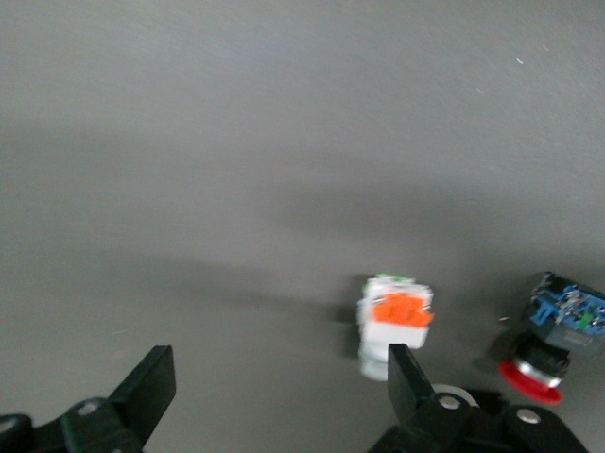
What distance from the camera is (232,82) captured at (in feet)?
0.688

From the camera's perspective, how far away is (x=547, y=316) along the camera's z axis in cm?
22.6

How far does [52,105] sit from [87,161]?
1.45 inches

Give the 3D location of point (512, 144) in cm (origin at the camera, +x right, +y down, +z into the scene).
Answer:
(12.3, -5.1, 21.6)

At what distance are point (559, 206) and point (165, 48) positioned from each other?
25.3 cm

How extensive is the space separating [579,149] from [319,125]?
155mm

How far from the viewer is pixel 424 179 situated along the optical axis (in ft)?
0.733

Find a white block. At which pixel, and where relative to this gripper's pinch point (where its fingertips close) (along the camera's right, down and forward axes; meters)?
(394,321), offset (0.064, -0.008, 0.056)

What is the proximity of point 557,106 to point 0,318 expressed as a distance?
1.292 feet

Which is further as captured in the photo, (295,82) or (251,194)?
(251,194)

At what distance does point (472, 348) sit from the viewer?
25.9cm

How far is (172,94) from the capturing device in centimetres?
21.3

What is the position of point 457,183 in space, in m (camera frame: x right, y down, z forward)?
(0.093, -0.029, 0.224)

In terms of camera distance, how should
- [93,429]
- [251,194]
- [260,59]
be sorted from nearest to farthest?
[93,429], [260,59], [251,194]

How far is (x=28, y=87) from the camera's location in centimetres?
21.4

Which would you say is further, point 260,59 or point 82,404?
point 260,59

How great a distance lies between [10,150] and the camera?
0.740 ft

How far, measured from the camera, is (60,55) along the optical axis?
208mm
